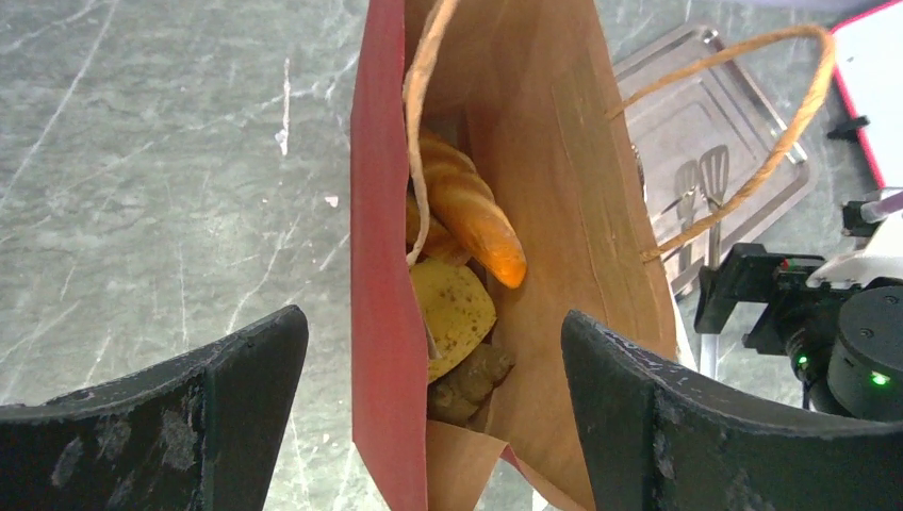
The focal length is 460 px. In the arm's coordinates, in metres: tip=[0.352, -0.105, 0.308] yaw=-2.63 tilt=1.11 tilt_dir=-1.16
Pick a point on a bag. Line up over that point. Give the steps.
Bag: at (509, 58)
Going straight down, the gripper lands at: (379, 342)
Error right in the image ≈ 0.071 m
Error up in the image ≈ 0.190 m
Image right, in the arm's axes = (cos(yaw), sin(yaw)) = (cos(-2.63), sin(-2.63)) = (-0.872, -0.490)
Image up, in the arm's axes = (-sin(yaw), cos(yaw)) = (0.490, -0.872)
Move = error right × image right + error up × image up = 0.071 × (-0.872, -0.490) + 0.190 × (0.490, -0.872) = (0.031, -0.200) m
New position = tip + move = (0.352, -0.105) + (0.031, -0.200) = (0.383, -0.305) m
Distance to move = √(0.031² + (-0.200)²) = 0.202 m
Lined up before moving (within 0.02 m)? 0.202 ≥ 0.02, so no
